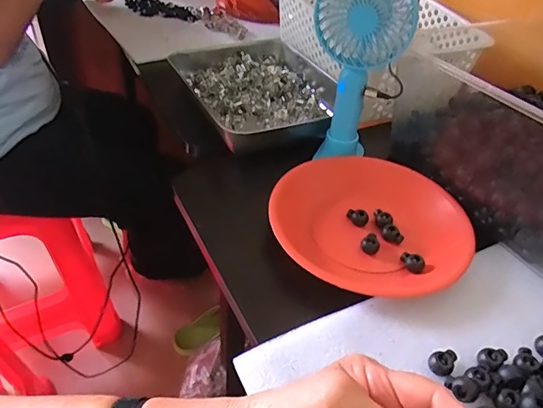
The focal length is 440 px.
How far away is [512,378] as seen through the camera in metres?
0.318

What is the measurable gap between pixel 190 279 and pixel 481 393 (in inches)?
39.00

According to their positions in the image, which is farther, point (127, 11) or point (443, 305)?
point (127, 11)

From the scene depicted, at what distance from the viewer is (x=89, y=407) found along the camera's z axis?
292 mm

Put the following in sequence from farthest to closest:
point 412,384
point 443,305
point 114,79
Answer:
1. point 114,79
2. point 443,305
3. point 412,384

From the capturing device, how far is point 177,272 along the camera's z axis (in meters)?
1.232

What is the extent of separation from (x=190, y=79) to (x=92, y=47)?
1.599 feet

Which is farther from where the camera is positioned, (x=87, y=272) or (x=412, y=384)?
(x=87, y=272)

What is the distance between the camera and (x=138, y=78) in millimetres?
1134

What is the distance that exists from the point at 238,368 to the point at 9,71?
654mm

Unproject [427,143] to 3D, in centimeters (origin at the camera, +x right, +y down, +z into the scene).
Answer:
(18.2, -7.0, 51.7)

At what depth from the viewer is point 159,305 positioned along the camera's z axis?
1.187 m

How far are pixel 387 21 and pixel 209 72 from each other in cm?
31.1

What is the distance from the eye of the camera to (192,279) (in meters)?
1.205

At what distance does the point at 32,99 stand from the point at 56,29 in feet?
0.835

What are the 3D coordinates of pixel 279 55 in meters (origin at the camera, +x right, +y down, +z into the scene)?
(0.013, -0.239, 0.716)

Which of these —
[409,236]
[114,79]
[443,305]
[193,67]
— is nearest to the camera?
[443,305]

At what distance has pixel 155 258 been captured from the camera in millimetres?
1151

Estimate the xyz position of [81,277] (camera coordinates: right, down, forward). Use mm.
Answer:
(-424, 164, 991)

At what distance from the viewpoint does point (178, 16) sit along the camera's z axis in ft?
2.819

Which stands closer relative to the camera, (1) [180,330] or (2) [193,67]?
(2) [193,67]

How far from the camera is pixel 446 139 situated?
1.661ft

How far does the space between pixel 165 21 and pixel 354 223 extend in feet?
1.995
